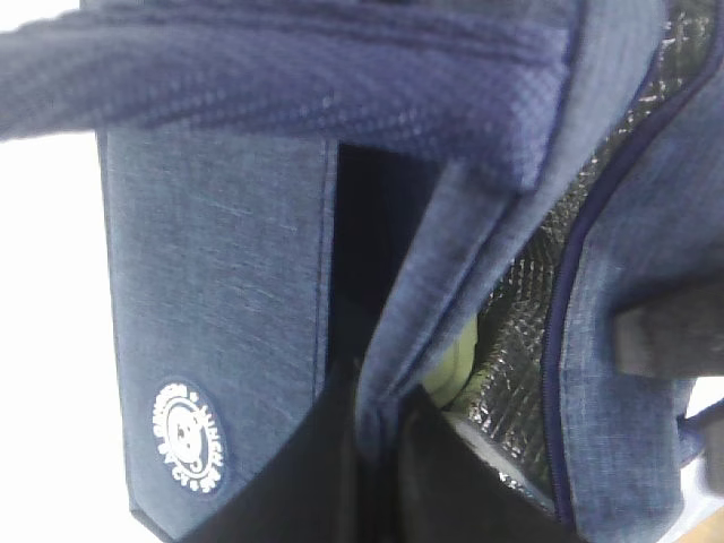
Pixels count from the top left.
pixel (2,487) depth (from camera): 22.5 cm
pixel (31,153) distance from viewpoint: 20.7 cm
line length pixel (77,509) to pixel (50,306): 9.2 cm
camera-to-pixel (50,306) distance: 22.0 cm
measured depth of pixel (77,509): 24.1 cm
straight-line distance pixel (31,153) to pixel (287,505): 19.2 cm
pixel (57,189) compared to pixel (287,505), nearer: pixel (287,505)
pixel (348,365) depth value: 11.1 cm
